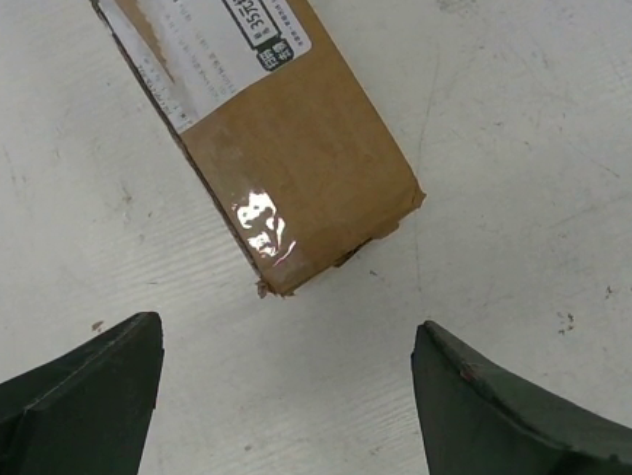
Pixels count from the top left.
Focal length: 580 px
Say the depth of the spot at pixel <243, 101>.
21.8 cm.
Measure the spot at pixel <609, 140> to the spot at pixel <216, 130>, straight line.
19.7 cm.
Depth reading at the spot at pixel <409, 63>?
29.2 cm.
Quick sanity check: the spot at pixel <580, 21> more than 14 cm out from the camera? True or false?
True.
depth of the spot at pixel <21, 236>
29.4 cm.
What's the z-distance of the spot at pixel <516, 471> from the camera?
7.4 cm.
